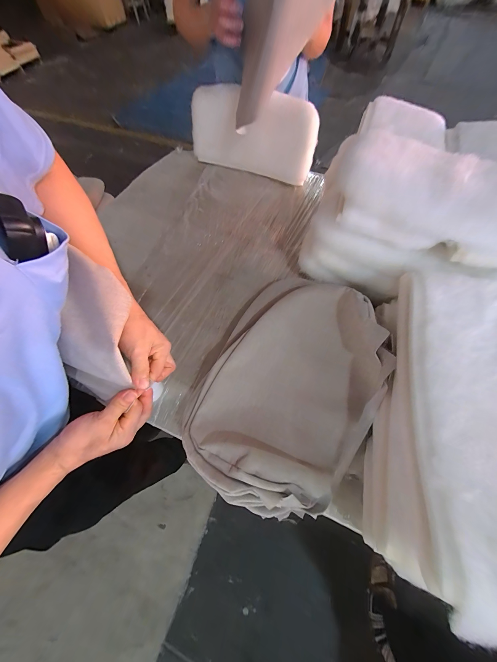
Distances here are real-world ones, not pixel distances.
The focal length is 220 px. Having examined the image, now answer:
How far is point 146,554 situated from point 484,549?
123.2 centimetres

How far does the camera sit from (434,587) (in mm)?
239

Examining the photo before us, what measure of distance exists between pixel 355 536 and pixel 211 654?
0.673 meters

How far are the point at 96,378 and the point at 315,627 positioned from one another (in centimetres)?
118.0

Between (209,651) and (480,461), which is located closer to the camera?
(480,461)

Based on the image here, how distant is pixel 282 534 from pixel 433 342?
1.112 meters

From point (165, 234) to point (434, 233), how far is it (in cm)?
70.8

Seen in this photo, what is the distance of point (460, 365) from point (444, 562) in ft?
0.804

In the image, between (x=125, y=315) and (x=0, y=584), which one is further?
(x=0, y=584)

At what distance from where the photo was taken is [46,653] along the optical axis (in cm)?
80.2

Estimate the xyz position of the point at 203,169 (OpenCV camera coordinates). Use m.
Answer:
(-0.180, -0.652, 0.906)

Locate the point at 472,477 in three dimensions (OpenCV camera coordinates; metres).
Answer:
(0.261, 0.171, 0.262)

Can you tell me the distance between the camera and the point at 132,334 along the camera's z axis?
0.332 meters

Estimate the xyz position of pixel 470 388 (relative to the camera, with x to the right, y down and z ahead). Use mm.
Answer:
(317, 83, 322)

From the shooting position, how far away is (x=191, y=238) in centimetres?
72.8

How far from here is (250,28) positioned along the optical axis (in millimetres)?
568

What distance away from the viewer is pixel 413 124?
1.878ft

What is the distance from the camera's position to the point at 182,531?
100.0cm

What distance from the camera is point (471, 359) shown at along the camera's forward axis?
1.113ft

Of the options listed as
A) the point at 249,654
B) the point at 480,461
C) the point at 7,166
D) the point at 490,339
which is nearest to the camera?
the point at 7,166

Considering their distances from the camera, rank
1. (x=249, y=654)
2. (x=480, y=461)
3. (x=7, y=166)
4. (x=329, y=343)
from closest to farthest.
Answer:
1. (x=7, y=166)
2. (x=480, y=461)
3. (x=329, y=343)
4. (x=249, y=654)

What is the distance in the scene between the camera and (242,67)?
0.669 m
